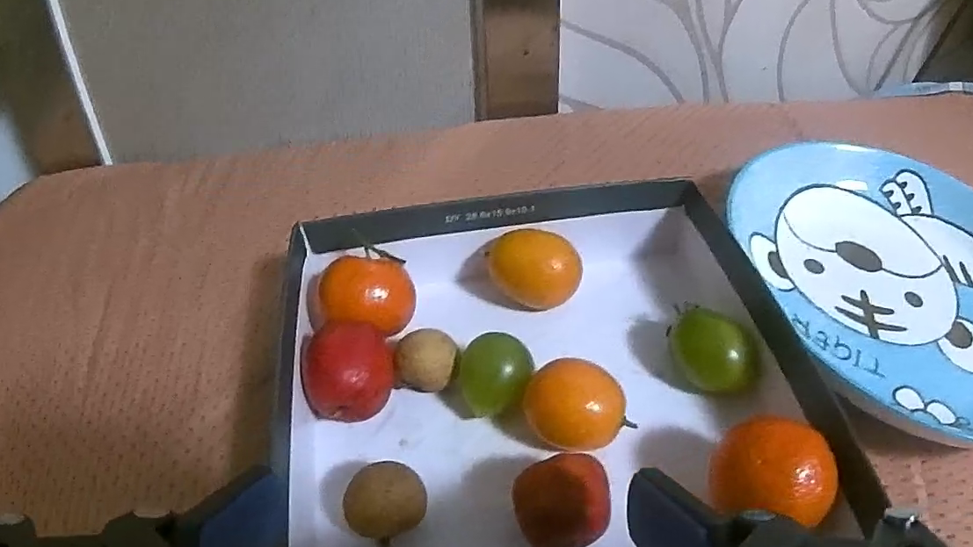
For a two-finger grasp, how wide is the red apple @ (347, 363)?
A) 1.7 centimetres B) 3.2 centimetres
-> B) 3.2 centimetres
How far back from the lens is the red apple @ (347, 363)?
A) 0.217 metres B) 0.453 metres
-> A) 0.217 metres
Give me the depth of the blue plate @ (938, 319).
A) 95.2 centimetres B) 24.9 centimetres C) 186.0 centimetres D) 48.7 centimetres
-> B) 24.9 centimetres
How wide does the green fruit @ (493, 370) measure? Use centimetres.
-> 2.7 centimetres
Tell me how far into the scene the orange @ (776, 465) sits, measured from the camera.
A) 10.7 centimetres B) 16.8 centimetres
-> B) 16.8 centimetres
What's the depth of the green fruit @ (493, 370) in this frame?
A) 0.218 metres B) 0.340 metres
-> A) 0.218 metres
